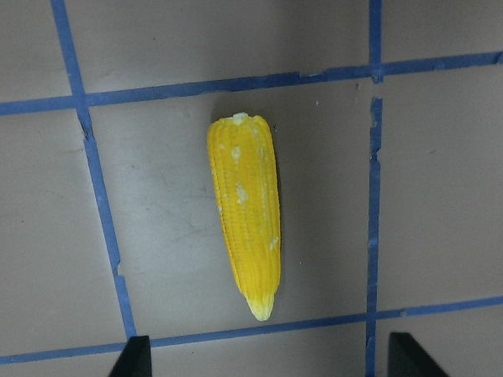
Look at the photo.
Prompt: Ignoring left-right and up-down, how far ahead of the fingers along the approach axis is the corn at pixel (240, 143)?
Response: 12.8 centimeters

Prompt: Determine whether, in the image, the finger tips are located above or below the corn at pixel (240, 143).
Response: below

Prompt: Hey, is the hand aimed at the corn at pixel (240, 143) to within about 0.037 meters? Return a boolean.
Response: false

